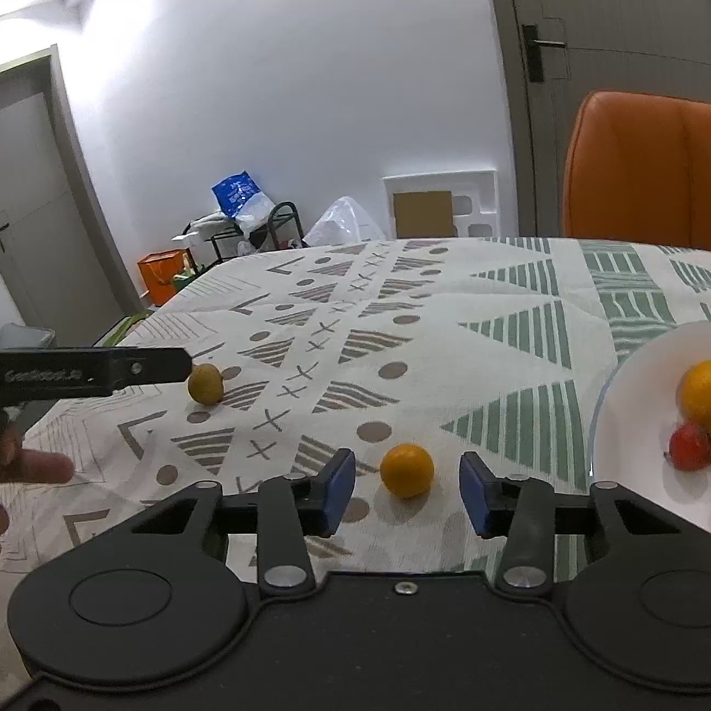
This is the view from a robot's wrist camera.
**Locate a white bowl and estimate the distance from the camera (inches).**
640,383, 6.7 in

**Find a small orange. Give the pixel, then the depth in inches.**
407,470, 6.9 in

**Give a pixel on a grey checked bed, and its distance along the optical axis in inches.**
I can't spot any grey checked bed.

